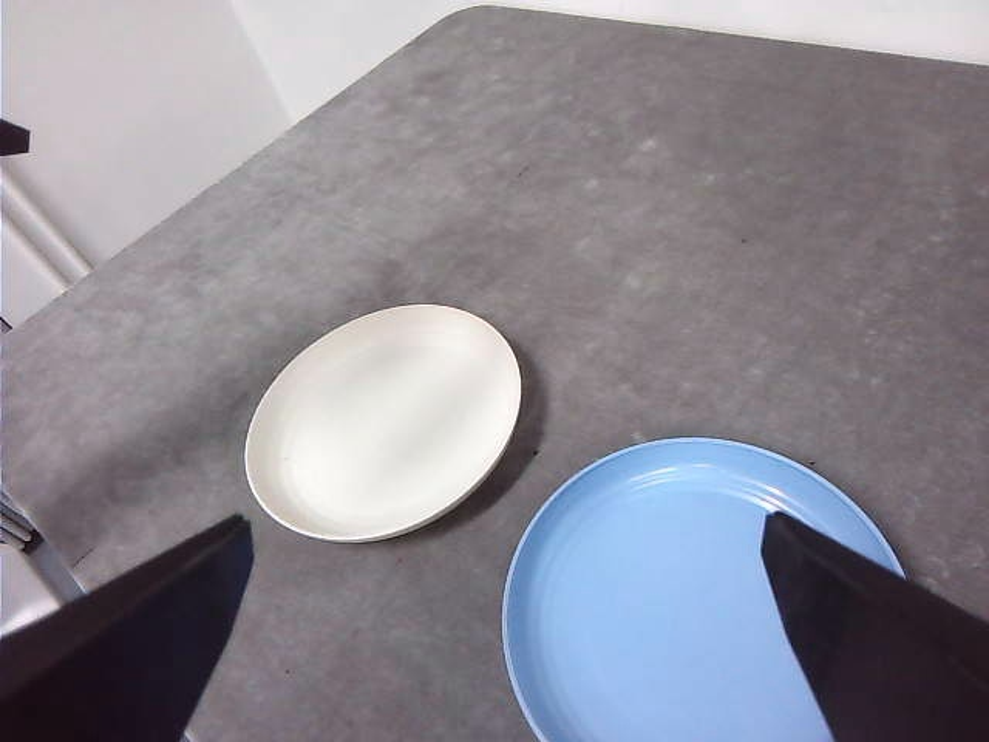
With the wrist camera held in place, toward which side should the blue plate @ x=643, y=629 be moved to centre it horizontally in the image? Left.
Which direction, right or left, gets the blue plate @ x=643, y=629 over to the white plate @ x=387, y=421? Left.
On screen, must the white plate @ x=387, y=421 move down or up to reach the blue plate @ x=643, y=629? Down.
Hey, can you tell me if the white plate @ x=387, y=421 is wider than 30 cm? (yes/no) No.
